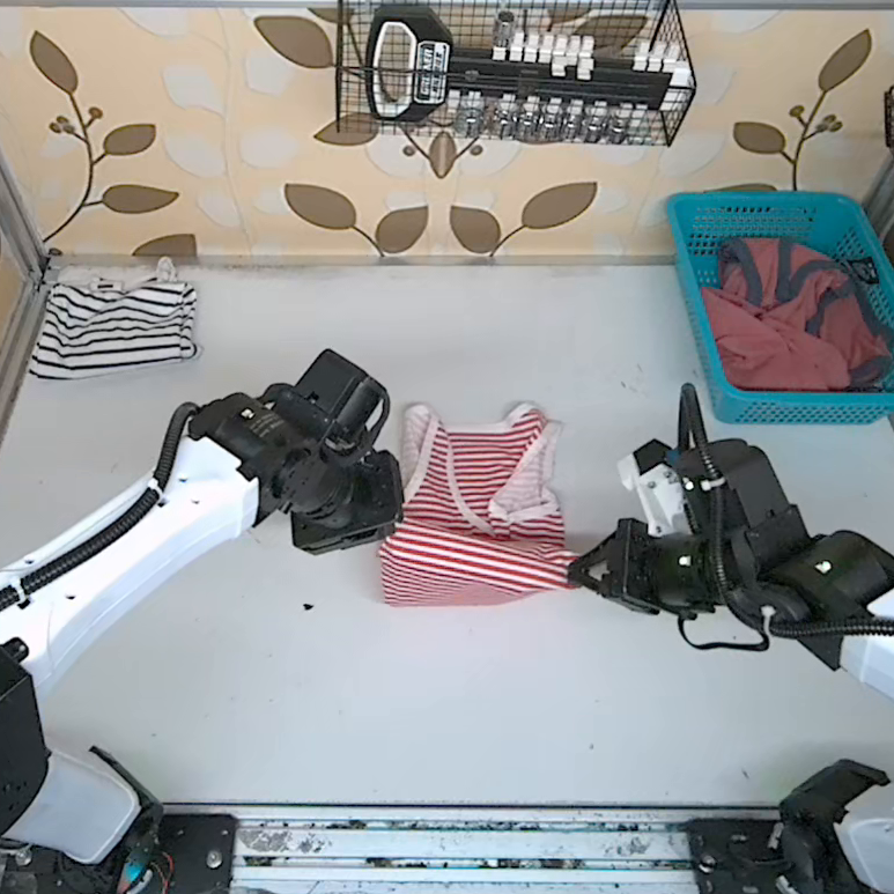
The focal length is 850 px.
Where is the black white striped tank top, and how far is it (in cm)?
(91, 322), 113.2 cm
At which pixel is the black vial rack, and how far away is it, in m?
(534, 86), 0.849 m
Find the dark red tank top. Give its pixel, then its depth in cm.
(783, 317), 108.1 cm
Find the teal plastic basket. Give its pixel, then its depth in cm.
(806, 316), 108.9 cm
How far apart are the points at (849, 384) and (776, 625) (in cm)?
57.1
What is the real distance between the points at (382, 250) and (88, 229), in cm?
42.4
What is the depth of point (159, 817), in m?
0.687
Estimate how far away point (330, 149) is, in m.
1.113
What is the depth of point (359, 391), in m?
0.656
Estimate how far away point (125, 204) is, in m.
1.196
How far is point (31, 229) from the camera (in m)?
1.223
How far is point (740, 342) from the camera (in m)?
1.048
